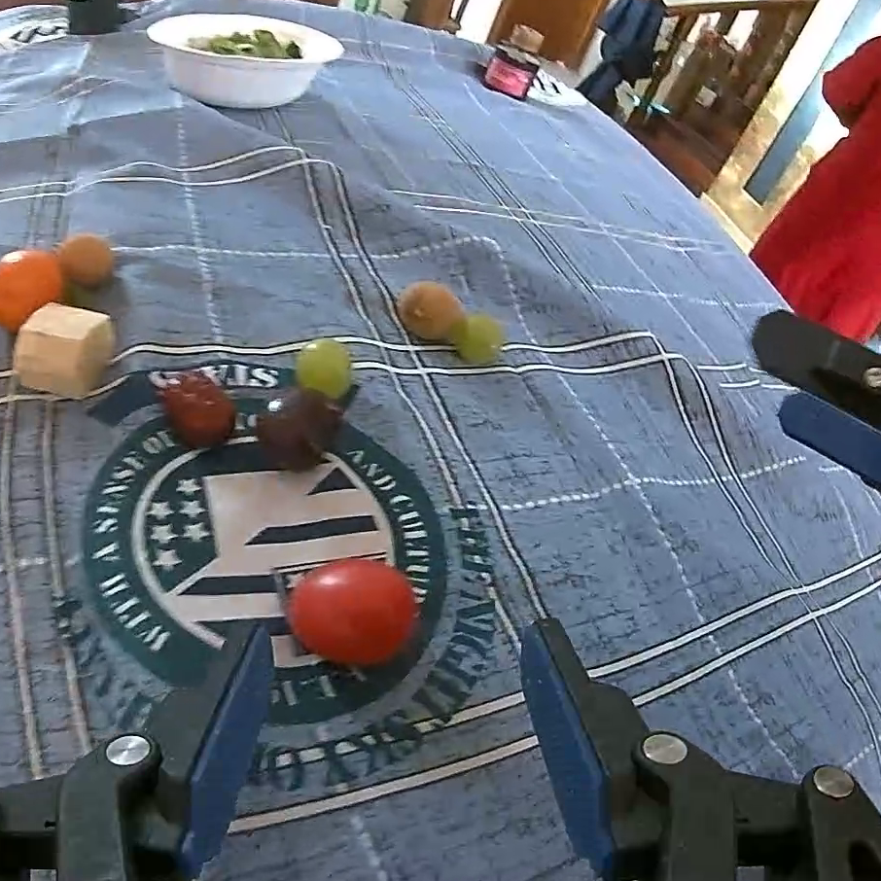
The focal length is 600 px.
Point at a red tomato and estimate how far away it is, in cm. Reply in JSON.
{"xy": [353, 609], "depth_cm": 15.7}
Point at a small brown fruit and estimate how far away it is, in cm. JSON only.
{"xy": [87, 261], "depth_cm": 22.1}
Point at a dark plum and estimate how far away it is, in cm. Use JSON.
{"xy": [297, 431], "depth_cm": 19.7}
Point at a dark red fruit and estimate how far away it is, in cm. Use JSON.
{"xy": [196, 409], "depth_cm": 19.6}
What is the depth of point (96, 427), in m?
0.192
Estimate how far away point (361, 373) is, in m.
0.242
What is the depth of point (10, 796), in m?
0.064
